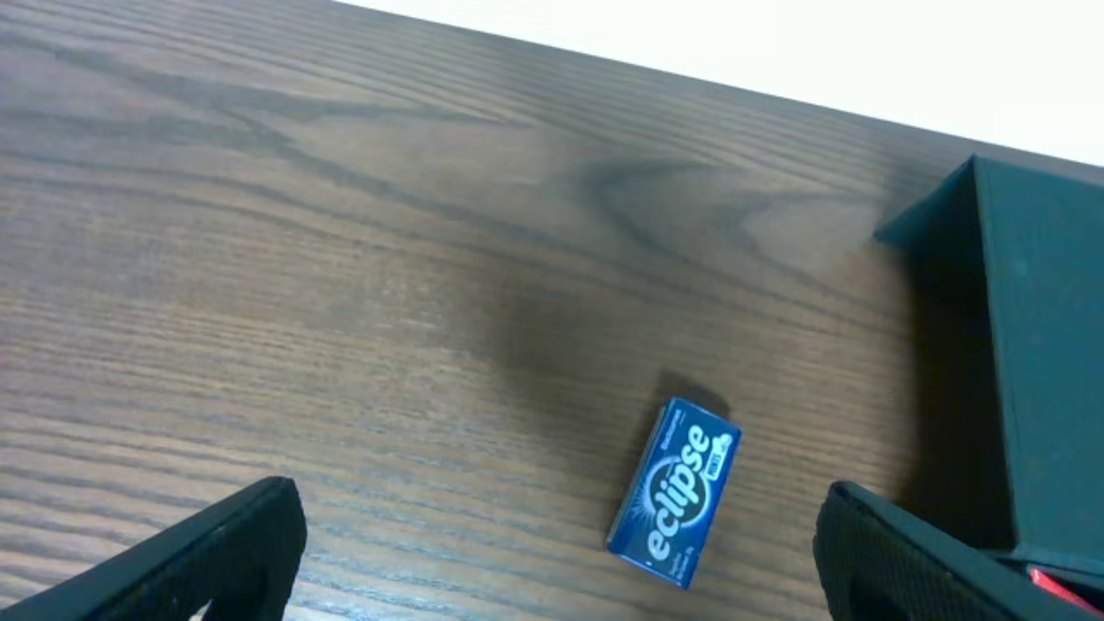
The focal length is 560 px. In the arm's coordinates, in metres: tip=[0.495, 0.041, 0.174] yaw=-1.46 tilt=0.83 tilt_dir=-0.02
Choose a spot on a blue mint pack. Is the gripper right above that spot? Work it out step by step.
Blue mint pack: at (668, 506)
Going straight down, the gripper lands at: (500, 518)
Offset right in the picture: about 0.074 m
Offset up in the picture: about 0.005 m
Picture right, in the arm's axes = (cos(yaw), sin(yaw)) = (cos(-1.46), sin(-1.46)) = (0.111, -0.994)
Picture up, in the arm's axes = (-sin(yaw), cos(yaw)) = (0.994, 0.111)
Move = offset right * picture right + offset up * picture up = 0.074 * (0.111, -0.994) + 0.005 * (0.994, 0.111) = (0.013, -0.073) m
Target = tip + move = (0.495, 0.041) + (0.013, -0.073) = (0.508, -0.032) m
Distance to move = sqrt(0.013^2 + (-0.073)^2) = 0.074 m
Lined up (within 0.02 m)? 0.074 >= 0.02, so no
